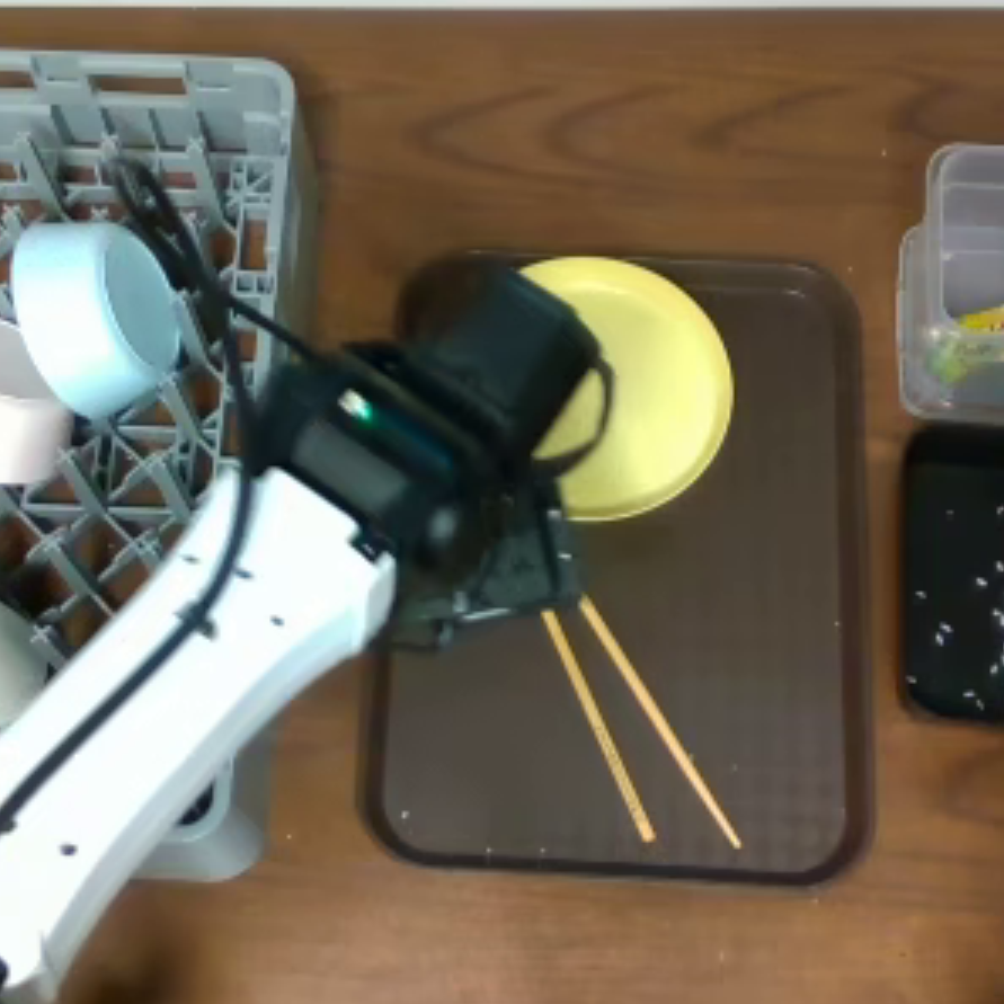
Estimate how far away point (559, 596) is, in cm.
69.5
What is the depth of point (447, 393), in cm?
56.7
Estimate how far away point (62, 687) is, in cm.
45.3
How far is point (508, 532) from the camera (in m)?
0.68
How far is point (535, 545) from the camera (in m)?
0.68
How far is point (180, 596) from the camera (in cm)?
47.0
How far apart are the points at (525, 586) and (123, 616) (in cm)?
24.8
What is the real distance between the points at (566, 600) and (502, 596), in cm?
3.4
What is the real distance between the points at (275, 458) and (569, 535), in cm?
23.1
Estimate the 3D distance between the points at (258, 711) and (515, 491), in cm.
22.6
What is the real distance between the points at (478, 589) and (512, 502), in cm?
4.2
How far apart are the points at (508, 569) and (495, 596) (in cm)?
1.3
